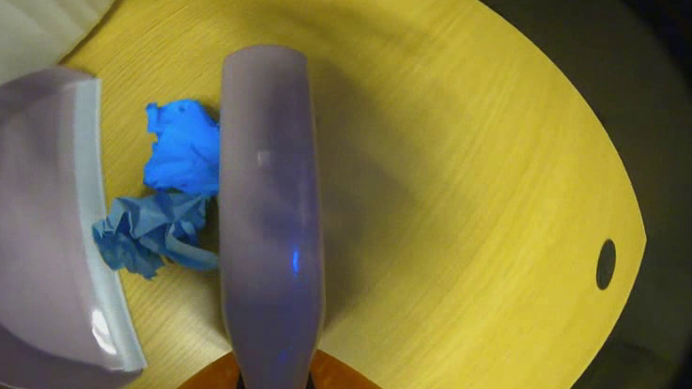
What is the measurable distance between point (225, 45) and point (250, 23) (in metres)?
0.021

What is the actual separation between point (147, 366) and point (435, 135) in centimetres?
22.9

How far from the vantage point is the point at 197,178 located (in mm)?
118

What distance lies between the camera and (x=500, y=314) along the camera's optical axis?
0.570 ft

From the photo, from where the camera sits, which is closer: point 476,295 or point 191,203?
point 191,203

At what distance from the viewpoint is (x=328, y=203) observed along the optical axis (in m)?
0.144

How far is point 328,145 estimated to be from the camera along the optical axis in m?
0.144

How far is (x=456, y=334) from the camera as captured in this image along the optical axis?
0.166m

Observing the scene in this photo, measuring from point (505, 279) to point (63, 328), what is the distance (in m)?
0.289

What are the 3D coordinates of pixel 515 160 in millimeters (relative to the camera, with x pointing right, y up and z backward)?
(115, 28, -176)

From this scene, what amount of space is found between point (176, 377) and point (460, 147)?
0.229 meters

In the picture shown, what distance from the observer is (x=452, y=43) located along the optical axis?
0.168 metres

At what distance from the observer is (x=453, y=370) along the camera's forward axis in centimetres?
16.6

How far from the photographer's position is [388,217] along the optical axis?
0.498 feet

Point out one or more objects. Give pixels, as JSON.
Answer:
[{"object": "broom", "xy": [270, 211]}]

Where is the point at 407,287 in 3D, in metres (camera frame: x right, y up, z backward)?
(0.036, -0.056, -0.155)

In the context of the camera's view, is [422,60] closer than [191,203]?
No
